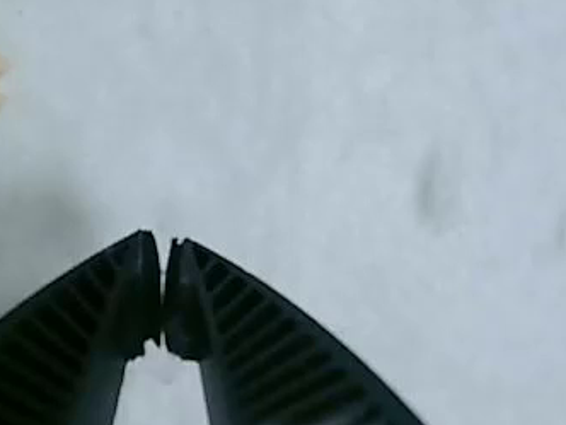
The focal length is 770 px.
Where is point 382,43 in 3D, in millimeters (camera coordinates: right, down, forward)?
(25, -43, 195)

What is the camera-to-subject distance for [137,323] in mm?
125

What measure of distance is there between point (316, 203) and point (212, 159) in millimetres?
28

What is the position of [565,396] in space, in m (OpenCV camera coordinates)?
(0.074, 0.049, 0.215)

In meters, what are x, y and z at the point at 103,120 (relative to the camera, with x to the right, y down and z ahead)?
(-0.039, -0.020, 0.165)

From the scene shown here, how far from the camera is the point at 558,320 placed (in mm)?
215

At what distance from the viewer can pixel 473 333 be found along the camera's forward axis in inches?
8.00

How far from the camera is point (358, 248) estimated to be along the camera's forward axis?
0.622 ft

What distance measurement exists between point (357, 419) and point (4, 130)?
98mm

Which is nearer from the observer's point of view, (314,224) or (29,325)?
(29,325)

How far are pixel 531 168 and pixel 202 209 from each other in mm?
94

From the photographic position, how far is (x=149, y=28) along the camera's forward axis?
0.17 metres

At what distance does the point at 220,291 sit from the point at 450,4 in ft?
0.39

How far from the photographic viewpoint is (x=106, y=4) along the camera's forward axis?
0.541 ft

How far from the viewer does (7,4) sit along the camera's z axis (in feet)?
0.51

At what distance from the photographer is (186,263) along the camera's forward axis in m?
0.13

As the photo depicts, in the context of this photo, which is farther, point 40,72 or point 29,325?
point 40,72

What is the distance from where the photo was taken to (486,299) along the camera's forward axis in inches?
8.10

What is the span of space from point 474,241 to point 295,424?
0.12 m

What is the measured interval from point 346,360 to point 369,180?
91 millimetres
